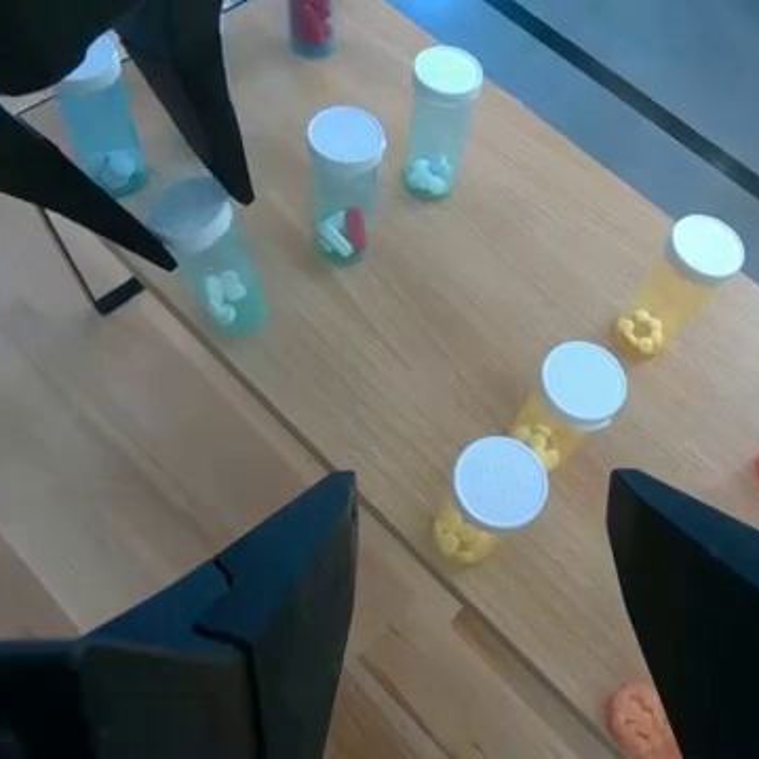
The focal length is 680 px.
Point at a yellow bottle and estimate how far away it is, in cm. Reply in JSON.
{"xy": [492, 507], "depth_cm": 18.3}
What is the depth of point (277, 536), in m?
0.081
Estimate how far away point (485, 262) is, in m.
0.298
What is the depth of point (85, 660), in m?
0.036
